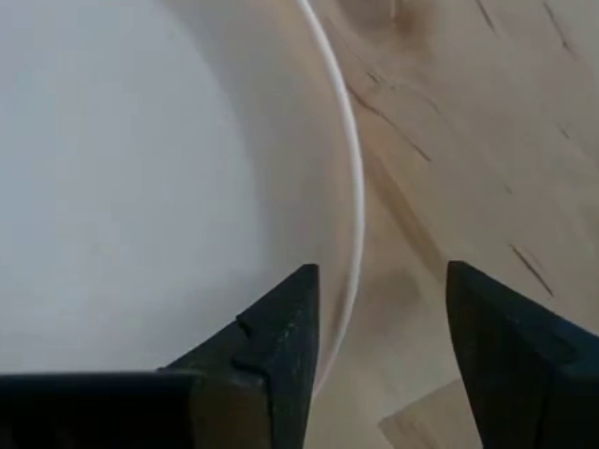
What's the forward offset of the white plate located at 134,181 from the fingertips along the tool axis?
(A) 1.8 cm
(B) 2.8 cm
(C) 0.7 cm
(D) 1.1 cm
B
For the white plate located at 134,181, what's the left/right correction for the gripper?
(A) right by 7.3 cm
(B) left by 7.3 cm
B
